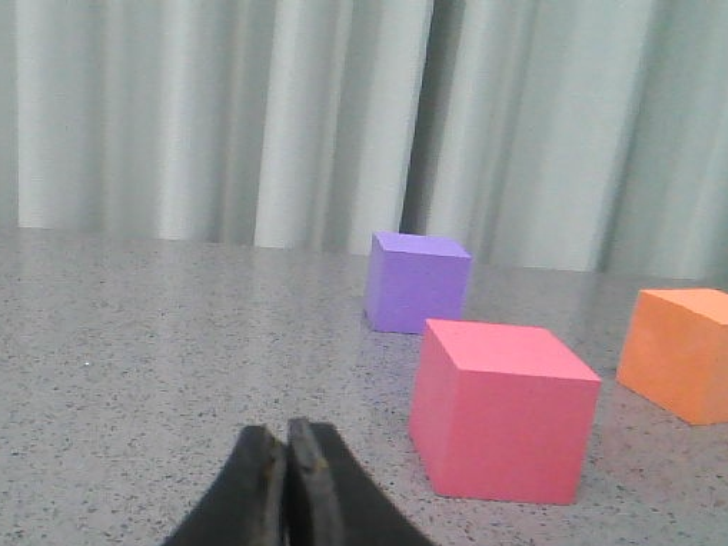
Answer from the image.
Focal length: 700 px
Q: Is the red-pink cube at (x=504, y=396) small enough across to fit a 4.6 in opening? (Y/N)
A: Y.
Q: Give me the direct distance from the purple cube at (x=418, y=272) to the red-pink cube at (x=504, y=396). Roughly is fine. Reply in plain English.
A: roughly 8 in
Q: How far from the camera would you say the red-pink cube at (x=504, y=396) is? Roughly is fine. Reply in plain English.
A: The camera is 11 in from the red-pink cube at (x=504, y=396).
